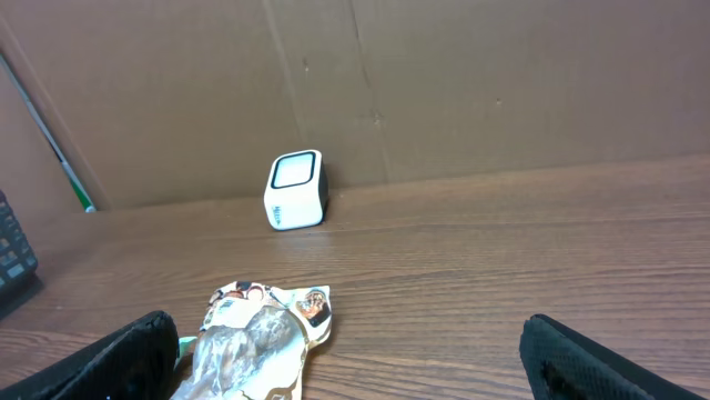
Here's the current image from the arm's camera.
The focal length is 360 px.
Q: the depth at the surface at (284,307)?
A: Approx. 35.4 centimetres
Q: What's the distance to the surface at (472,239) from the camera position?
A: Approx. 43.7 centimetres
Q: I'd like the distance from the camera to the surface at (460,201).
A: Approx. 52.7 centimetres
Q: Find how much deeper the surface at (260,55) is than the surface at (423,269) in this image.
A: Approx. 21.2 centimetres
